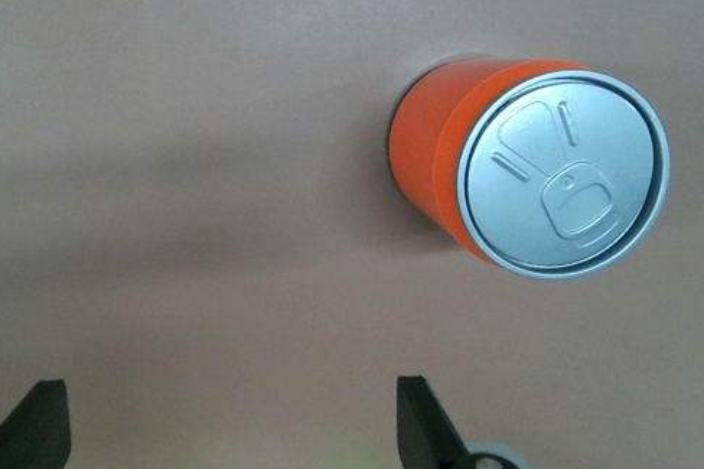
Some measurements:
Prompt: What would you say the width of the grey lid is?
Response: 16.7cm

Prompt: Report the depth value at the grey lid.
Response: 43.3cm

